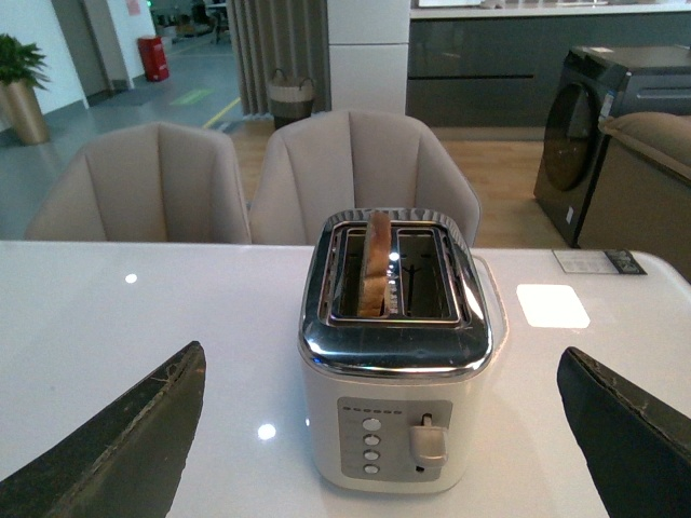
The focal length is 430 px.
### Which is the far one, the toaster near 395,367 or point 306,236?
That would be point 306,236.

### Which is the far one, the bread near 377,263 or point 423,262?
That would be point 423,262.

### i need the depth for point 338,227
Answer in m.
About 0.467 metres.

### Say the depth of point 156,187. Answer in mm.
Estimated at 938 millimetres.

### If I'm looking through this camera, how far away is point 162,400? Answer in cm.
Roughly 7.9 centimetres from the viewpoint.

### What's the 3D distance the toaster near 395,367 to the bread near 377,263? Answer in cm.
Best guess: 9.7 centimetres.

